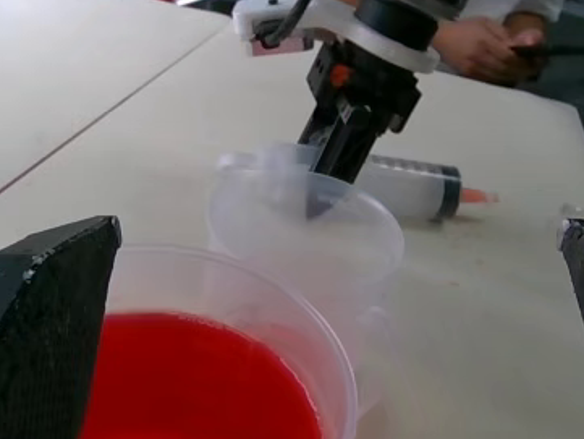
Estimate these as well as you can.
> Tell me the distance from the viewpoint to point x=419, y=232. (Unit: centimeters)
About 39.8 cm.
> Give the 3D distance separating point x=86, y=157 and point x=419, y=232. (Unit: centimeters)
About 21.4 cm.
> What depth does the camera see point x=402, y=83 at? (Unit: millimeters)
About 350 mm.
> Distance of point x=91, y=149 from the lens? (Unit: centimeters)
About 40.6 cm.
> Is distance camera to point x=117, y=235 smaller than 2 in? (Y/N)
N.
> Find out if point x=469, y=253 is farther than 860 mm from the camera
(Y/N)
N.
